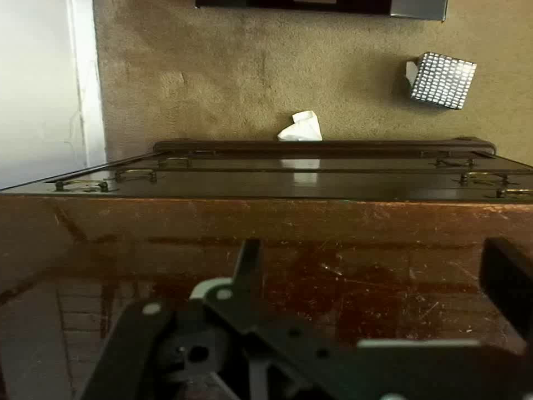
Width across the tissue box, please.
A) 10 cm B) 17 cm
B
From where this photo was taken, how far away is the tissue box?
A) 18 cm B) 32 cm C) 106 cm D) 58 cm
C
